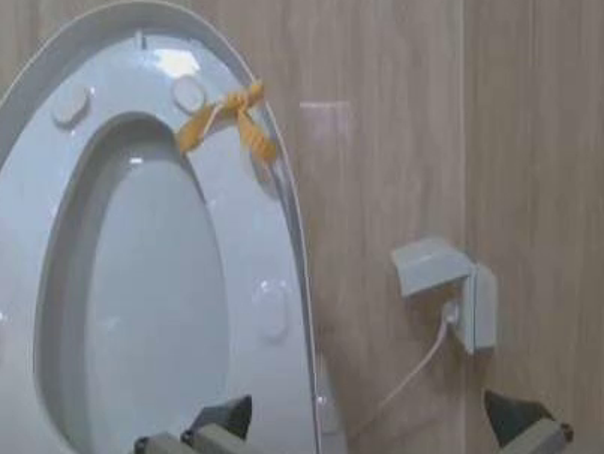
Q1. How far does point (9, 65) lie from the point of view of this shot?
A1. 84.3 cm.

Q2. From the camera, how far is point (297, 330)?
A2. 50.9 cm.

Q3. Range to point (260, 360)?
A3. 51.0 cm.

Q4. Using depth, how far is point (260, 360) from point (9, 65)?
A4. 62.0 cm.

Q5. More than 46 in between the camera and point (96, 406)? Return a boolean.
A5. False

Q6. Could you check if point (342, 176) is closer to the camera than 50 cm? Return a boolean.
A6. False

